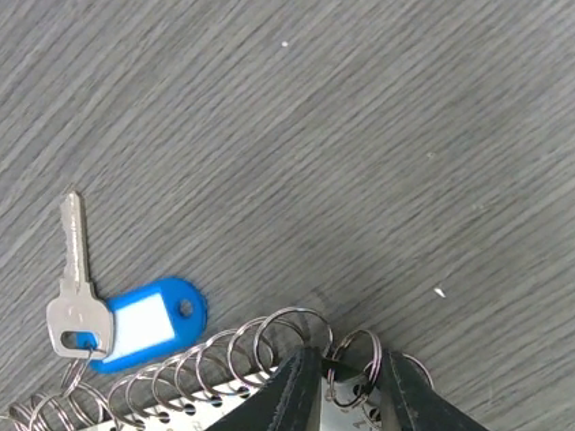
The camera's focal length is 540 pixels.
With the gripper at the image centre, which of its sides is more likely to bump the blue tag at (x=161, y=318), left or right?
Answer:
left
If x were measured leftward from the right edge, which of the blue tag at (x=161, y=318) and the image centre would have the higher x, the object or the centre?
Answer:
the object
